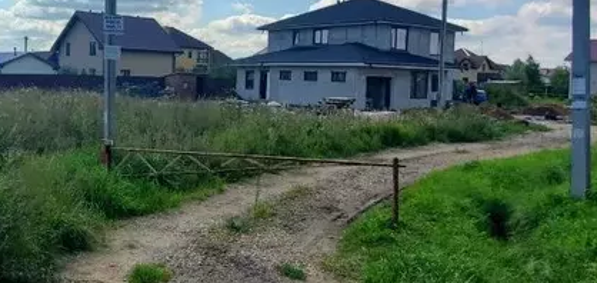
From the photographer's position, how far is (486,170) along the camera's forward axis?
14.6 meters

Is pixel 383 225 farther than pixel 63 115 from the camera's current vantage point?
No

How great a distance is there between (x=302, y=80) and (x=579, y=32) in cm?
2904

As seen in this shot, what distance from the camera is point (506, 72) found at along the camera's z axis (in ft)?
250

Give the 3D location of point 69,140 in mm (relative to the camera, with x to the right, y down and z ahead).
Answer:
(-4245, 17, 12357)

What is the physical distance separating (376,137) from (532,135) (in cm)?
966

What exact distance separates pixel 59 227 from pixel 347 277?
10.0ft

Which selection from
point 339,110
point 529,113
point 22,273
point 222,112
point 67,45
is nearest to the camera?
point 22,273

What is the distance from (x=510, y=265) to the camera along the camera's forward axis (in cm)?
791

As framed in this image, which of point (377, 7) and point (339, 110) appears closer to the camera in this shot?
point (339, 110)

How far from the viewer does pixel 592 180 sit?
508 inches

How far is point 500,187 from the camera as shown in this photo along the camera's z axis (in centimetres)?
1311

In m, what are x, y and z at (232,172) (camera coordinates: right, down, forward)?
(-1.17, 0.52, 11.97)

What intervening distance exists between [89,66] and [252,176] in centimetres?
3917

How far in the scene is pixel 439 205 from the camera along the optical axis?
1086 cm

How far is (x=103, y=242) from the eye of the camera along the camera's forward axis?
7.78 metres

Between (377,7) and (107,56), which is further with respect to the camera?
(377,7)

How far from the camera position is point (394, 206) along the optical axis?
938cm

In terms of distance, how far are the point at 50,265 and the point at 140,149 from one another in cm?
460

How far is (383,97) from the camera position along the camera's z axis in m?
38.9

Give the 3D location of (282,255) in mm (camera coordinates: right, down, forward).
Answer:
(-228, 1250, 7993)

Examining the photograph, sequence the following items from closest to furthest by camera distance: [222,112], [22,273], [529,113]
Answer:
1. [22,273]
2. [222,112]
3. [529,113]

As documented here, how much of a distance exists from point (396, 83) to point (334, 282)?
1278 inches
